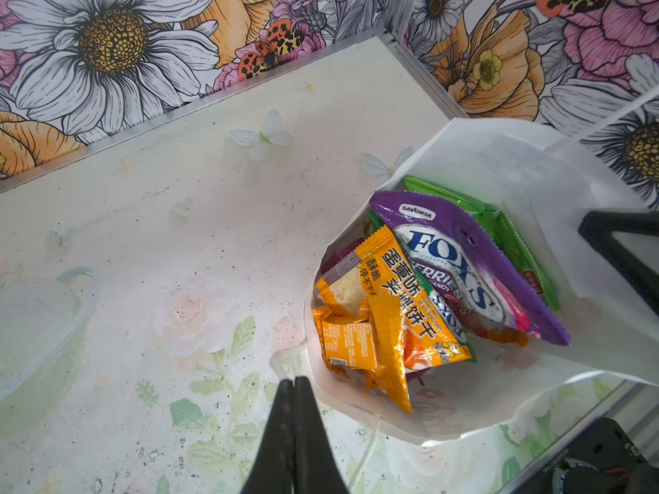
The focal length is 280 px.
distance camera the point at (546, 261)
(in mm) about 249 mm
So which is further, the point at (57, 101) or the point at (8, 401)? the point at (57, 101)
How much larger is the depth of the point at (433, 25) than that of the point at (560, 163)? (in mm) about 409 mm
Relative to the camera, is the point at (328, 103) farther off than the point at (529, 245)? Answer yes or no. yes
